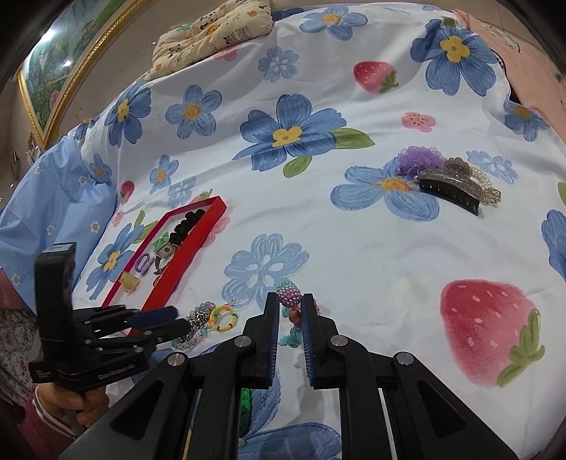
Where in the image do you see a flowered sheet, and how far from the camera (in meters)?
(354, 248), 0.222 meters

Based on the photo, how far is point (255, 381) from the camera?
0.07m

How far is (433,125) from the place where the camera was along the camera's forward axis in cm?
33.9

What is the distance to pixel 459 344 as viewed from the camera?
0.11m

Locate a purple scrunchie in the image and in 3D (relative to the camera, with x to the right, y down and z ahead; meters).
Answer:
(421,161), at (0.183, -0.112, 0.243)

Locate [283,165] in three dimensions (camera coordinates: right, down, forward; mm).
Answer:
(-9, -151, 405)

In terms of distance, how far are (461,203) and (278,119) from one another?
474 mm

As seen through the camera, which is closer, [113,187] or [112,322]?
[112,322]

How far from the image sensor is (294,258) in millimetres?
247

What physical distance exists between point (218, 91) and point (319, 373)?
0.65 metres

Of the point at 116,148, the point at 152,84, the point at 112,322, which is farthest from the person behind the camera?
the point at 116,148

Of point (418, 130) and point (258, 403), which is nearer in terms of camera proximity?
point (258, 403)

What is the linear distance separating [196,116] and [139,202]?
356mm

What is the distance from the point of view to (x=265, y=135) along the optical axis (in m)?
0.51

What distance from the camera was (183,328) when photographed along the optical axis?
19.2 cm

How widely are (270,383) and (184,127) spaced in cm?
67.2

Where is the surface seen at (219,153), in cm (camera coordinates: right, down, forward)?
(-19.0, -24.9, 55.0)

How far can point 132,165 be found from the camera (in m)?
0.62

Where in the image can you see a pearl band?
(486,184)

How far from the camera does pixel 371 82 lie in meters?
0.40
